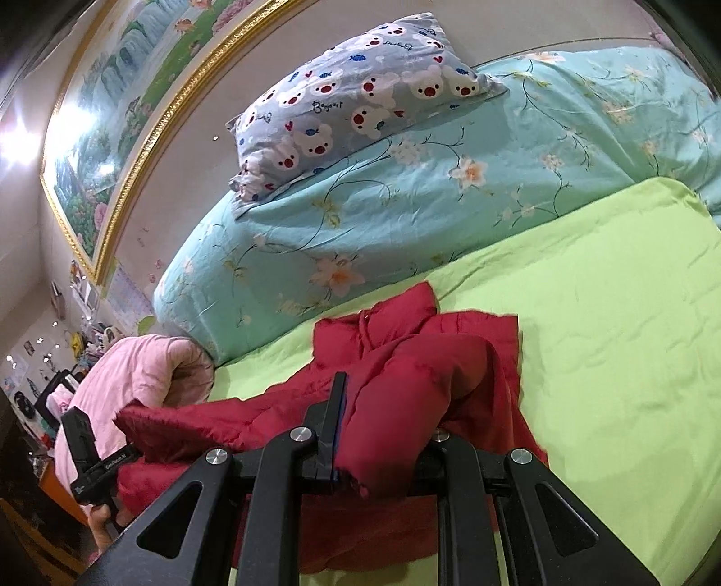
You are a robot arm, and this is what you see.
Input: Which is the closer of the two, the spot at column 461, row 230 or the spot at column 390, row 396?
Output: The spot at column 390, row 396.
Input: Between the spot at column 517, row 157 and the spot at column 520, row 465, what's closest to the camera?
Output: The spot at column 520, row 465.
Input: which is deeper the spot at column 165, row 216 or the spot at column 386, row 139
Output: The spot at column 165, row 216.
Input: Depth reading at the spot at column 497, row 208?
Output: 43.6 centimetres.
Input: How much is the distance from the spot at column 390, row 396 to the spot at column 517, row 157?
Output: 51.1 centimetres.
